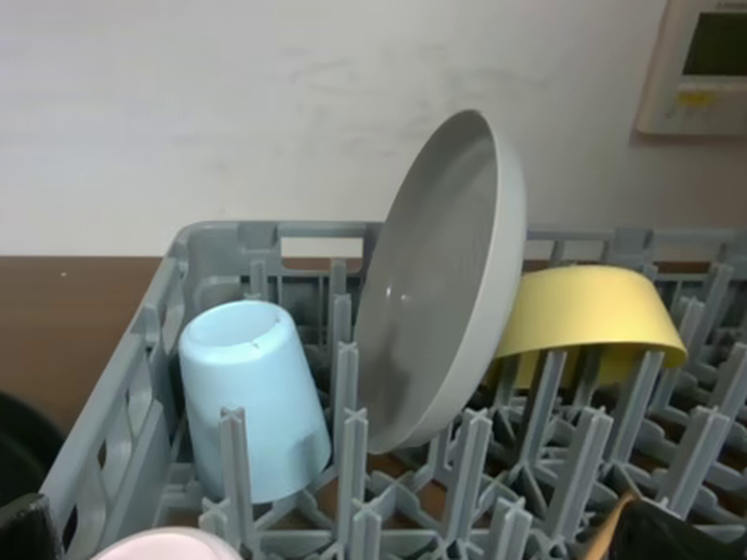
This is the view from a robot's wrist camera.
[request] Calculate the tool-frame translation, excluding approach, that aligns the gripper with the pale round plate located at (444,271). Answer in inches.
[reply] Right 2.7 in, then down 1.8 in.
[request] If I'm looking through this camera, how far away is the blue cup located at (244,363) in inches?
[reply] Approx. 10.3 in.
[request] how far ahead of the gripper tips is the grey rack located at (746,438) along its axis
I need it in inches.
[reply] Approx. 8.7 in.
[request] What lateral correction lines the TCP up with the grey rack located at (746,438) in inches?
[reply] Right 10.3 in.
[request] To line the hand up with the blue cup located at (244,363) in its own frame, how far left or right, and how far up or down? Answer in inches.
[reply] Left 1.5 in, then down 2.3 in.
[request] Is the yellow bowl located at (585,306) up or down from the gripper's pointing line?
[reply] Down.
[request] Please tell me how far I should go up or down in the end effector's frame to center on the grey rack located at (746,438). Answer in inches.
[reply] Down 5.8 in.
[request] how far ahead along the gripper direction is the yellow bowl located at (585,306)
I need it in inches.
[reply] Approx. 7.7 in.
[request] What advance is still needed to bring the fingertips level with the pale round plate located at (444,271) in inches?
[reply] Approx. 9.9 in.
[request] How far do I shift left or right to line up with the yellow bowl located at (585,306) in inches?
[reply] Right 5.1 in.
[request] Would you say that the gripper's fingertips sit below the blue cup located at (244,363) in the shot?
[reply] Yes.
